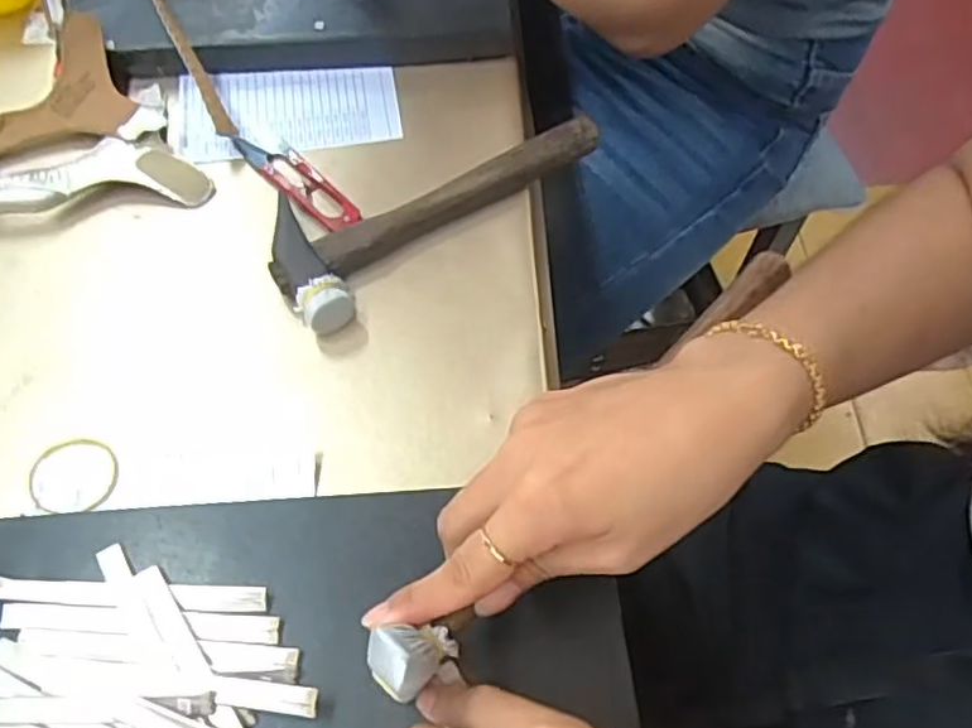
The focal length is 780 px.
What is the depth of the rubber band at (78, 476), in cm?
39.7
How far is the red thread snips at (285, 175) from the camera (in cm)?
48.6
